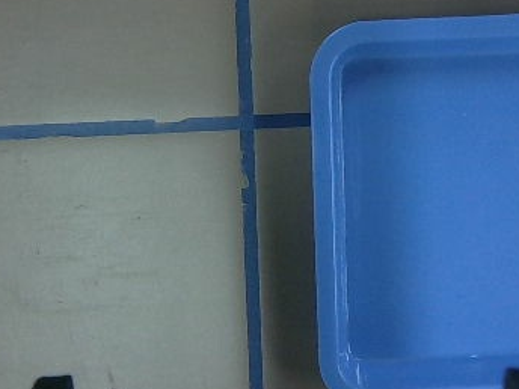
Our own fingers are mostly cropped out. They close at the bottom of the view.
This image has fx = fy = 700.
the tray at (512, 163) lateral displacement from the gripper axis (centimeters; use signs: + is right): 18.4
